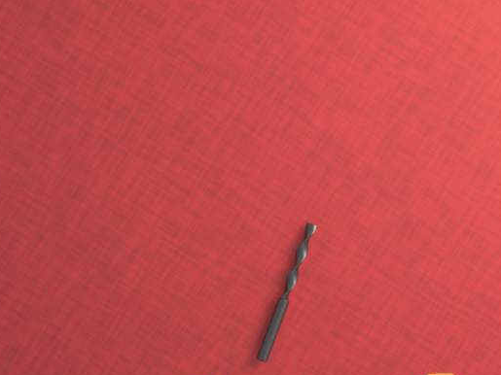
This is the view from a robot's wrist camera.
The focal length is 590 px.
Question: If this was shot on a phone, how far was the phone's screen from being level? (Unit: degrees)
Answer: ~4 deg.

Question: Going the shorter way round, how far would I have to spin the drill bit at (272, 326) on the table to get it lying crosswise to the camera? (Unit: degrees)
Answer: ~69 deg.

